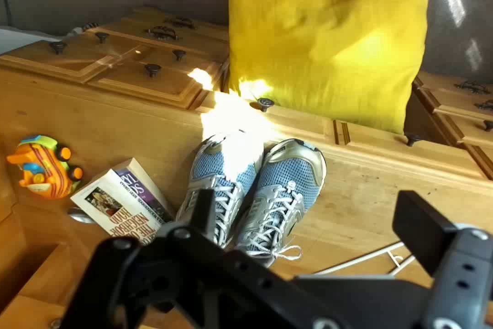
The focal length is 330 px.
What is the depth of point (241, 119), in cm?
56.0
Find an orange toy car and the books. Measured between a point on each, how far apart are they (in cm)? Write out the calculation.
Orange toy car: at (43, 167), depth: about 57.9 cm
Books: at (123, 201), depth: about 59.7 cm
Gap in the image plane: about 14.6 cm
Depth gap = 59.7 - 57.9 = 1.8 cm
Distance = sqrt(gap in the image plane^2 + depth gap^2) = sqrt(14.6^2 + 1.8^2) = 14.7 cm
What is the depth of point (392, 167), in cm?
53.0
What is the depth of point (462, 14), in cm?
103.3
